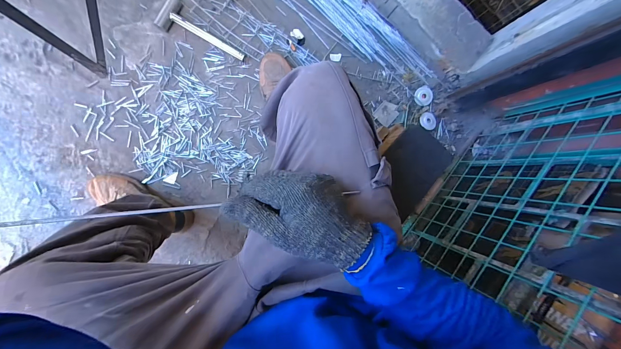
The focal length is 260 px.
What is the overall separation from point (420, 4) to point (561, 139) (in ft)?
1.732

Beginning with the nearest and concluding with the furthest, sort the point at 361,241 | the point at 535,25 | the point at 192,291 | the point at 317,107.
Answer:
the point at 361,241 → the point at 317,107 → the point at 192,291 → the point at 535,25

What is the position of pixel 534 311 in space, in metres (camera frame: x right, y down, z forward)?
(0.415, 0.254, 0.484)

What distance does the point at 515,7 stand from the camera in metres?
0.760

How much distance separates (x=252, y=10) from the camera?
79.3cm

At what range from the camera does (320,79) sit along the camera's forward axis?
33.0cm

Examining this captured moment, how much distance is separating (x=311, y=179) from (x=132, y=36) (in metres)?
0.818

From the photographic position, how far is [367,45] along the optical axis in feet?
2.727

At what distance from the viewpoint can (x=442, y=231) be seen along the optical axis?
72.2 cm

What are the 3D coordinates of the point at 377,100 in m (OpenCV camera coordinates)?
(0.218, -0.241, 0.848)

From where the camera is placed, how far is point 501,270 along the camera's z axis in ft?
1.659

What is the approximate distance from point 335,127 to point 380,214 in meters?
0.134

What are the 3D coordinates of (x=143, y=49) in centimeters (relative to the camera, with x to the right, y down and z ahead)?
(-48.8, -36.7, 76.1)

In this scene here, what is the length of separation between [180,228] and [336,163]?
23.13 inches

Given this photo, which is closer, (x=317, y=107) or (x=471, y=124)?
(x=317, y=107)

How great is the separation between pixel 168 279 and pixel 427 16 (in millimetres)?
929

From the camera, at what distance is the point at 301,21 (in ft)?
2.681

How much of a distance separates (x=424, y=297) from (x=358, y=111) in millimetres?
231

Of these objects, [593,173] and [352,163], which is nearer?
[352,163]

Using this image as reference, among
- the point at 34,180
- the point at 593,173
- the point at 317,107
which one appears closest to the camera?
the point at 317,107

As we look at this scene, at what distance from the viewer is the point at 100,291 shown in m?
0.326

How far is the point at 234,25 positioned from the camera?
2.590 feet

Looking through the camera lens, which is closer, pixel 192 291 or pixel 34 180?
pixel 192 291
